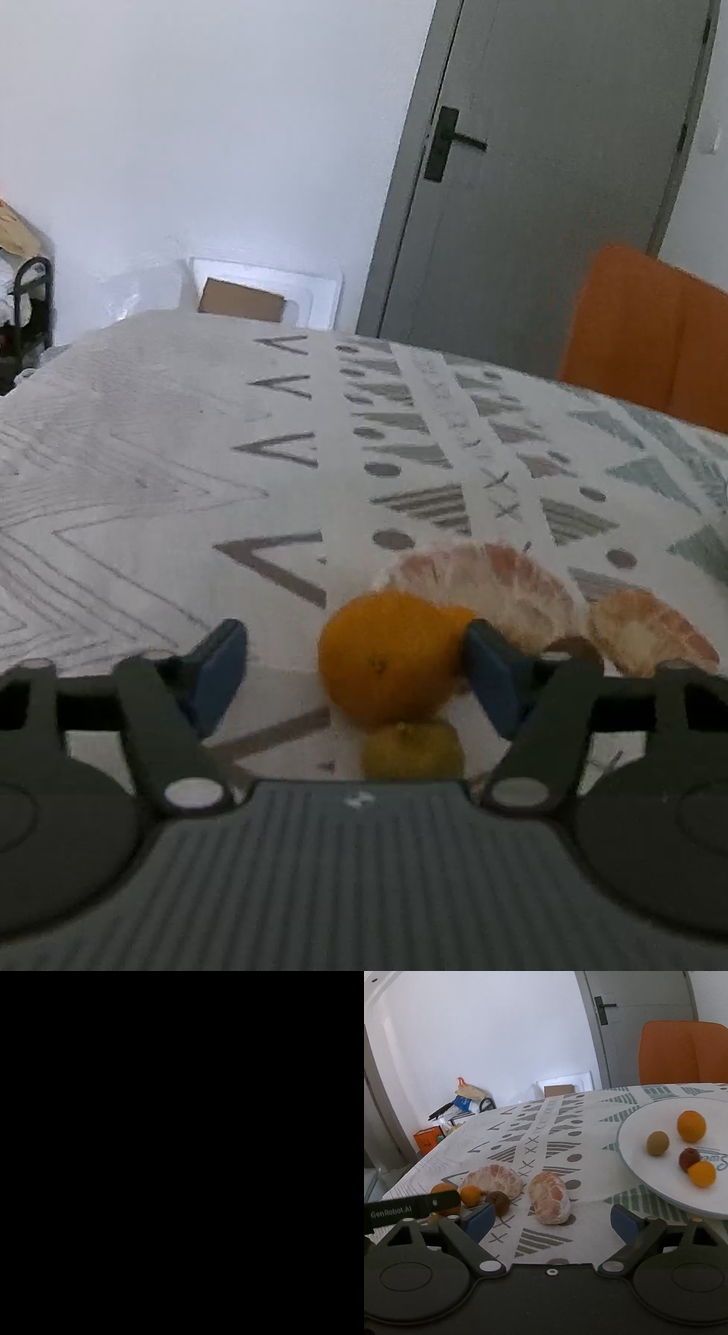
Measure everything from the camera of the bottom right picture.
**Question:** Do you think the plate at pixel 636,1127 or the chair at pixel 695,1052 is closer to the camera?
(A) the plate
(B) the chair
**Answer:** (A) the plate

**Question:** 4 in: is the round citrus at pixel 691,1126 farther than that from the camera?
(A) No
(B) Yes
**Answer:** (B) Yes

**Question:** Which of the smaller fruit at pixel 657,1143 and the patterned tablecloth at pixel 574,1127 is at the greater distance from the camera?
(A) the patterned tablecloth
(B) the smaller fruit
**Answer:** (A) the patterned tablecloth

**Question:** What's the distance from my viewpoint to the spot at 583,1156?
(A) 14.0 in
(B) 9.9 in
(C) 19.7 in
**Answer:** (B) 9.9 in

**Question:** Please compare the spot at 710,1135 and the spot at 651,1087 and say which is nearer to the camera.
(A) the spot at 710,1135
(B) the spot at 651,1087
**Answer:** (A) the spot at 710,1135

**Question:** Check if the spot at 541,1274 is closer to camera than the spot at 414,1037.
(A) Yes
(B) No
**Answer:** (A) Yes

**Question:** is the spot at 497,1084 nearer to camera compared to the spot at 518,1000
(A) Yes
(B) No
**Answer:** (B) No

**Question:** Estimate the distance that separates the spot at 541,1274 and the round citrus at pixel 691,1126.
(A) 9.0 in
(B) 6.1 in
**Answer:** (A) 9.0 in

